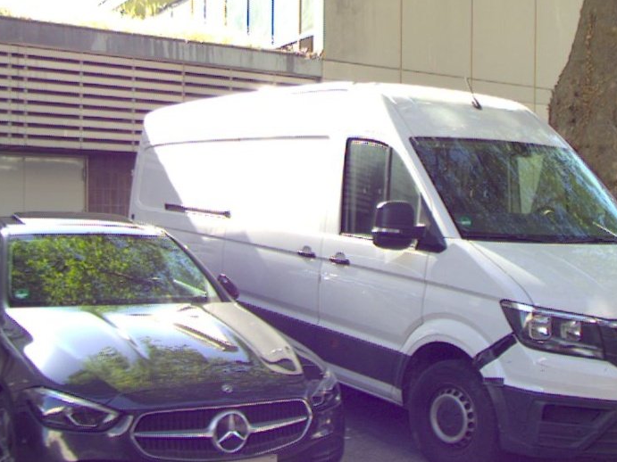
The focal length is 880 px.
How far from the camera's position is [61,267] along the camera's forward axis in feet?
23.9

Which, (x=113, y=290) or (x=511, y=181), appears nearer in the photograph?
(x=113, y=290)

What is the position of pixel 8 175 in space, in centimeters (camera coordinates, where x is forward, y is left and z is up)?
(1256, 438, 78)

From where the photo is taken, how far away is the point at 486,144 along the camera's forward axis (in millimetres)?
6321

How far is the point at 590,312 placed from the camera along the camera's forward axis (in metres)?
5.13

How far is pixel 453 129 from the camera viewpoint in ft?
20.7

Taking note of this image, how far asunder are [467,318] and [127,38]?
867 cm

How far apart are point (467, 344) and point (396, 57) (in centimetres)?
1071

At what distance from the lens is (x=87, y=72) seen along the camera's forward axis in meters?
12.3

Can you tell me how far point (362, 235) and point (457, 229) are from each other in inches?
34.0

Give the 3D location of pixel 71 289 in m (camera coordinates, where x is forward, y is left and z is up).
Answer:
(7.16, 1.96, -0.47)

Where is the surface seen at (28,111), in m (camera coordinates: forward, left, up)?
(11.83, 3.86, 1.58)

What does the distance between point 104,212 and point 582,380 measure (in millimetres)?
9704

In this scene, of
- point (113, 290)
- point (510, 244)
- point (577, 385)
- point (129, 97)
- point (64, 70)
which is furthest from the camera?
point (129, 97)

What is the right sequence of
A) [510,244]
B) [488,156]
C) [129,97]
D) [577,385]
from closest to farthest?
[577,385], [510,244], [488,156], [129,97]

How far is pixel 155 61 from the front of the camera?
12914 millimetres

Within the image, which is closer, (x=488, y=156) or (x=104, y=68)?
(x=488, y=156)

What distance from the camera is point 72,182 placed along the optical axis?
13.1m

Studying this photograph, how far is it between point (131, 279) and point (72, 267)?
3.34 ft

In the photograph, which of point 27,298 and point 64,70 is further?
point 64,70

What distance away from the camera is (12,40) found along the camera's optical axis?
11.8 metres

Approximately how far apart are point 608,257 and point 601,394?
959 millimetres

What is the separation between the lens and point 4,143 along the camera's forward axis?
1227cm
